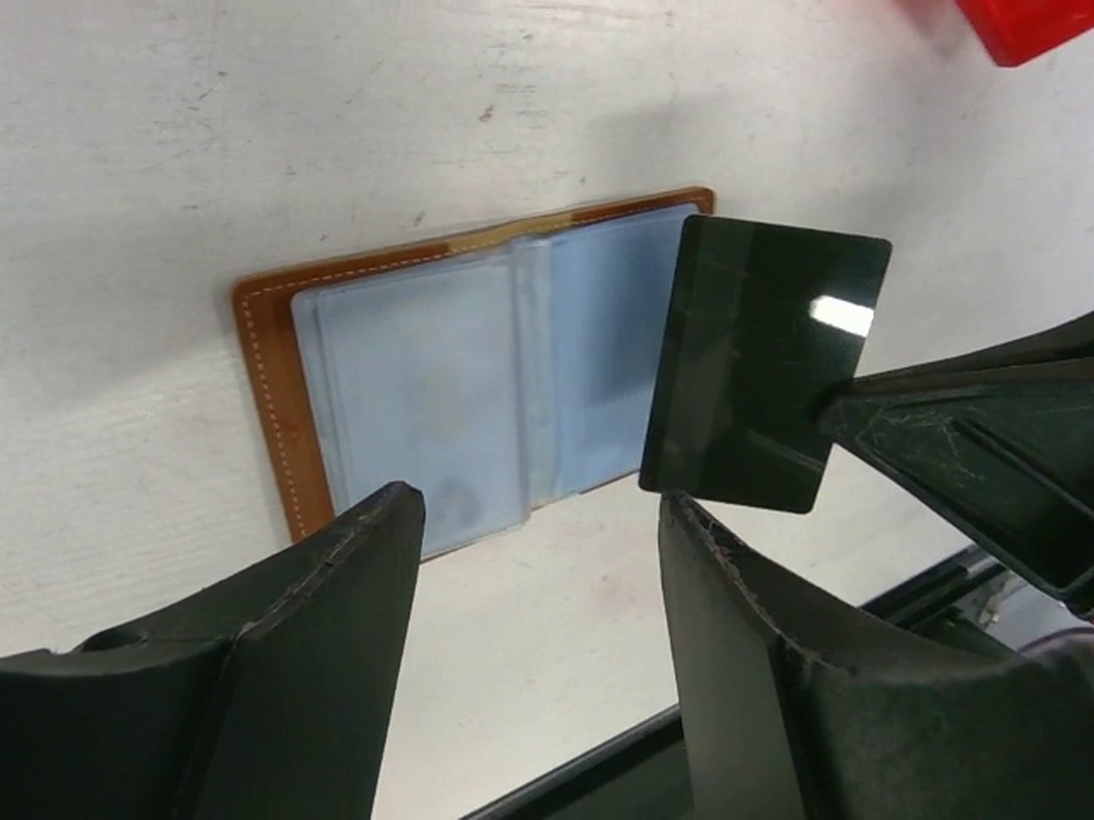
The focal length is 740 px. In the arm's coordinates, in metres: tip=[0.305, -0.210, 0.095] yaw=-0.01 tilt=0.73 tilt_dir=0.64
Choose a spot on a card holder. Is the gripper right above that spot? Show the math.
Card holder: at (457, 385)
Going straight down, the gripper lands at: (381, 372)
Error right in the image ≈ 0.023 m
Error up in the image ≈ -0.010 m
Image right, in the arm's axes = (cos(yaw), sin(yaw)) = (cos(-0.01), sin(-0.01)) = (1.000, -0.010)
Image up, in the arm's axes = (-sin(yaw), cos(yaw)) = (0.010, 1.000)
Move = error right · image right + error up · image up = 0.023 · (1.000, -0.010) + (-0.010) · (0.010, 1.000) = (0.023, -0.010) m
Goal = tip + move = (0.305, -0.210) + (0.023, -0.010) = (0.328, -0.220) m
Length of the move = √(0.023² + (-0.010)²) = 0.025 m
Lined up (within 0.02 m)? 0.025 ≥ 0.02, so no
